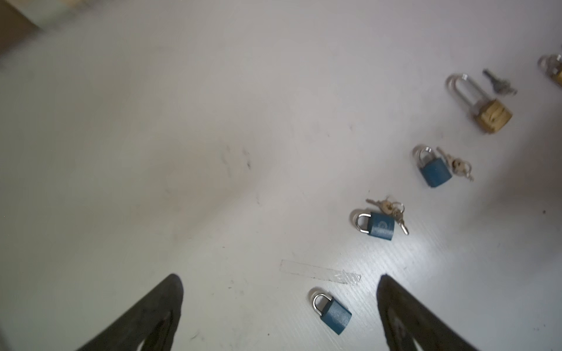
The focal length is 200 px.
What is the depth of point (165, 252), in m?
0.22
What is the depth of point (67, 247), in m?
0.23
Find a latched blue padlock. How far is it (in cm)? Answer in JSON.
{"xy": [334, 313], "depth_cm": 20.9}
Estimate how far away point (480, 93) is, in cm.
24.1
